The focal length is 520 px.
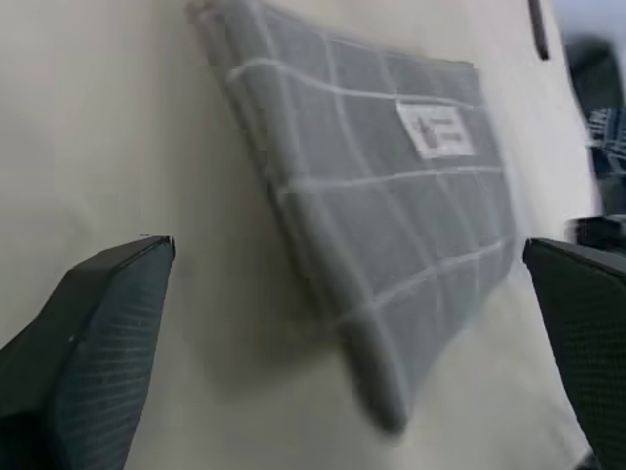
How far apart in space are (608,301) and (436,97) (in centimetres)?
17.1

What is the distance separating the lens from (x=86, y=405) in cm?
6.4

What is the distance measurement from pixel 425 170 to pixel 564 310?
4.49 inches

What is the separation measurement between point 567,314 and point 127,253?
0.240 ft

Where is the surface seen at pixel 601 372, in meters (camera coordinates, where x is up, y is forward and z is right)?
(-0.020, 0.077, 0.042)

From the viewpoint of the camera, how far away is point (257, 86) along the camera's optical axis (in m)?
0.13

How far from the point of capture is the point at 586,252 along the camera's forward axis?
0.09 metres

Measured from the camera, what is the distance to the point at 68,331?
0.209 ft

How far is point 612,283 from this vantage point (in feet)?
0.25

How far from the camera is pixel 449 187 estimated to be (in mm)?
207

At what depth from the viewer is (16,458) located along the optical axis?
0.190 feet

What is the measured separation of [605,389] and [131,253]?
74 millimetres

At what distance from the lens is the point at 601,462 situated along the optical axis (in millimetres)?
79

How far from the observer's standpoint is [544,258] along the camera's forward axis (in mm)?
98

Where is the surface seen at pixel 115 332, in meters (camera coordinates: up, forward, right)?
(-0.014, 0.073, -0.028)

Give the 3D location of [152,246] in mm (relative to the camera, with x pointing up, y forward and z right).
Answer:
(-2, 93, -28)

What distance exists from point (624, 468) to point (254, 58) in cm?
11.5
